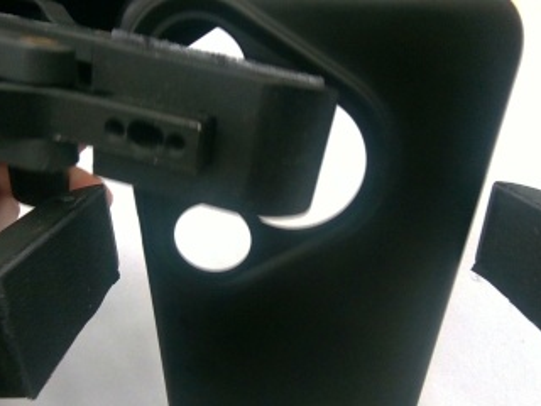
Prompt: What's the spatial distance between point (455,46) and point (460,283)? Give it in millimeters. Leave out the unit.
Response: 153

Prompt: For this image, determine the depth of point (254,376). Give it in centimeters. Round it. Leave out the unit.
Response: 11

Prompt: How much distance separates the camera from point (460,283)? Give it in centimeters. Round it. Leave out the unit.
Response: 19

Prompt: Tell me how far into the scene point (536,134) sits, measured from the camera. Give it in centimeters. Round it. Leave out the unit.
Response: 24

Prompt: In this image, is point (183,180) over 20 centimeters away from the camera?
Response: no

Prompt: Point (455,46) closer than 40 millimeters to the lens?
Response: no

